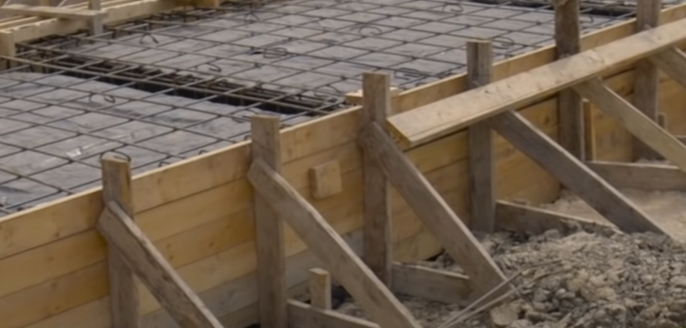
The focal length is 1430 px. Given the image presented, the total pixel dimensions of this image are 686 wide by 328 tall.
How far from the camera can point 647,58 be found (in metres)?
9.42

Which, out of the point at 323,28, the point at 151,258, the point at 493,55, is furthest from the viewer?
the point at 323,28

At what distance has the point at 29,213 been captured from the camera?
5.97 m

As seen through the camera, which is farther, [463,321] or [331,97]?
[331,97]

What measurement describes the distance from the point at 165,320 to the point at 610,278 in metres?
2.14

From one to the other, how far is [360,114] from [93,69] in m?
2.37

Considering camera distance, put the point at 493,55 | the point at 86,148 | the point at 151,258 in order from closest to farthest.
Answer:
the point at 151,258
the point at 86,148
the point at 493,55

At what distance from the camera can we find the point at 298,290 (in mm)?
7383

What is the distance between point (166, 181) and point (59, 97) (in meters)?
2.15

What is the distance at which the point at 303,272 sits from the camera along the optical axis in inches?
291

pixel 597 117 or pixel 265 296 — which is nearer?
pixel 265 296

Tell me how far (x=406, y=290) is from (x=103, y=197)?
1947mm

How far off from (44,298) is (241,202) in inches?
48.1

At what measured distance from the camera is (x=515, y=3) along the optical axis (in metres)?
11.0

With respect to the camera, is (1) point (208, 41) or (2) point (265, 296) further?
(1) point (208, 41)

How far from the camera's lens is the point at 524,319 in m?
6.85

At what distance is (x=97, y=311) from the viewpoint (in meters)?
6.39

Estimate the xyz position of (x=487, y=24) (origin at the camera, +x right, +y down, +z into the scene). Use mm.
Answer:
(1012, -984, 10224)

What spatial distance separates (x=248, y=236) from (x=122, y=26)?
3808 millimetres

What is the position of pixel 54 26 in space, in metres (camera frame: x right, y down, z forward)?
(-2.03, -0.97, 9.97)

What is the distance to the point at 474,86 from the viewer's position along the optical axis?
8.17 m

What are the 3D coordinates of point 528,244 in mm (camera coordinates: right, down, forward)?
(984, 426, 7872)

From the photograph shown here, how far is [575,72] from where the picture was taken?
8.58m
